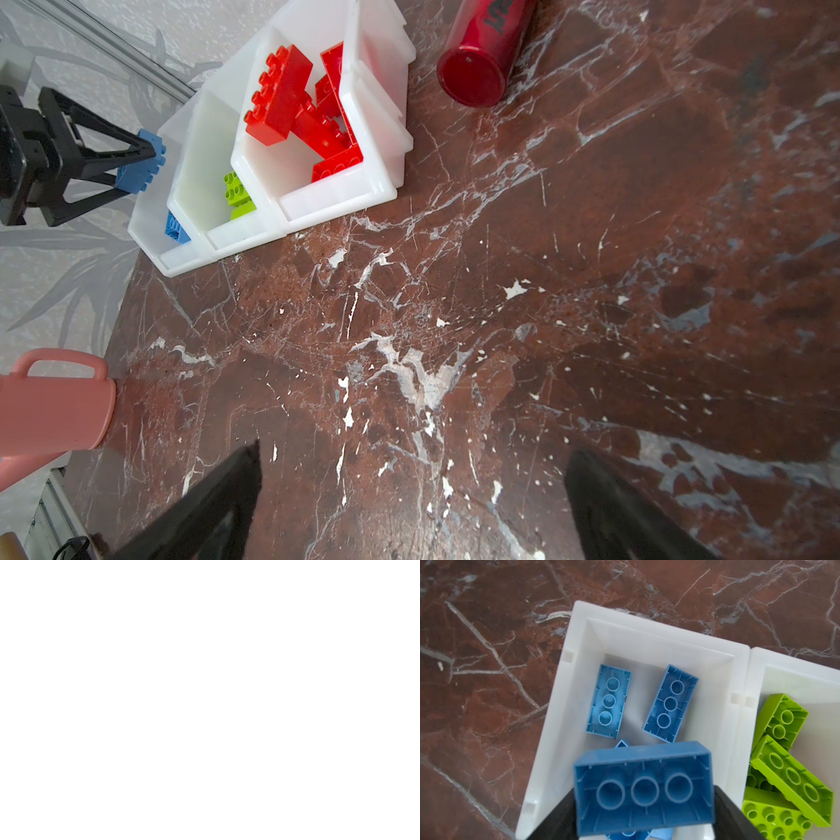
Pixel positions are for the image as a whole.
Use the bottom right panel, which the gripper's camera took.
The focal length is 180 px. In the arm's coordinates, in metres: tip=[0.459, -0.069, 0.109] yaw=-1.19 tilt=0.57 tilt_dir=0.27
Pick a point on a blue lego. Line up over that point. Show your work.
Blue lego: at (644, 785)
Where the gripper would land: (643, 798)
Gap right in the image ≈ 0.000 m
Gap up in the image ≈ 0.008 m
Image right, in the arm's axes = (cos(yaw), sin(yaw)) = (cos(-1.19), sin(-1.19)) = (0.372, -0.928)
Image up, in the arm's axes = (-sin(yaw), cos(yaw)) = (0.928, 0.372)
Move = gap right × image right + gap up × image up = 0.000 × (0.372, -0.928) + 0.008 × (0.928, 0.372) = (0.007, 0.003) m
Target = tip + move = (0.459, -0.069) + (0.007, 0.003) = (0.466, -0.066) m
Distance to move = √(0.007² + 0.003²) = 0.008 m
Already lined up (within 0.02 m)? 0.008 < 0.02, so yes
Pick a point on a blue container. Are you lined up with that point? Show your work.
Blue container: at (566, 689)
Where the gripper would land: (643, 798)
Gap right in the image ≈ -0.047 m
Gap up in the image ≈ 0.055 m
Image right, in the arm's axes = (cos(yaw), sin(yaw)) = (cos(-1.19), sin(-1.19)) = (0.372, -0.928)
Image up, in the arm's axes = (-sin(yaw), cos(yaw)) = (0.928, 0.372)
Move = gap right × image right + gap up × image up = -0.047 × (0.372, -0.928) + 0.055 × (0.928, 0.372) = (0.034, 0.064) m
Target = tip + move = (0.459, -0.069) + (0.034, 0.064) = (0.493, -0.005) m
Distance to move = √(0.034² + 0.064²) = 0.072 m
Lined up (within 0.02 m)? 0.072 ≥ 0.02, so no
